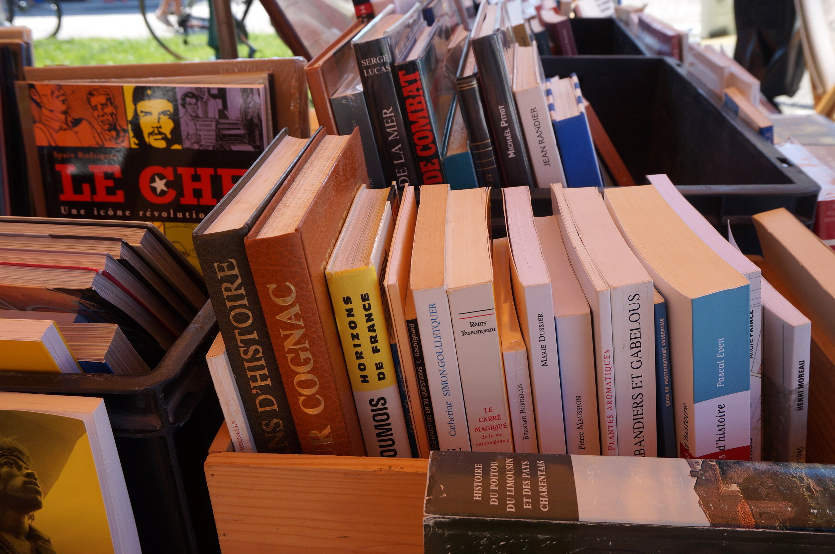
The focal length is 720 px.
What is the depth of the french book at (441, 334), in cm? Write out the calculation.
Edges: (423, 186), (446, 449)
Actual size ≈ 21.6 cm
Apparent size = √((446 - 423)² + (449 - 186)²) = 264 px
Distance from the camera = focal length × actual size / apparent size = 720 × 21.6 / 264 = 58.9 cm
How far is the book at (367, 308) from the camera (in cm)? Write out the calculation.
Edges: (364, 187), (381, 457)
Actual size ≈ 21.8 cm
Apparent size = √((381 - 364)² + (457 - 187)²) = 271 px
Distance from the camera = focal length × actual size / apparent size = 720 × 21.8 / 271 = 57.9 cm
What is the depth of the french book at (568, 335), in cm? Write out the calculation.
Edges: (554, 216), (589, 454)
Actual size ≈ 19.5 cm
Apparent size = √((589 - 554)² + (454 - 216)²) = 241 px
Distance from the camera = focal length × actual size / apparent size = 720 × 19.5 / 241 = 58.3 cm
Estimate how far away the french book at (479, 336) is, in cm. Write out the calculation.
Edges: (462, 190), (486, 451)
Actual size ≈ 21.2 cm
Apparent size = √((486 - 462)² + (451 - 190)²) = 262 px
Distance from the camera = focal length × actual size / apparent size = 720 × 21.2 / 262 = 58.3 cm
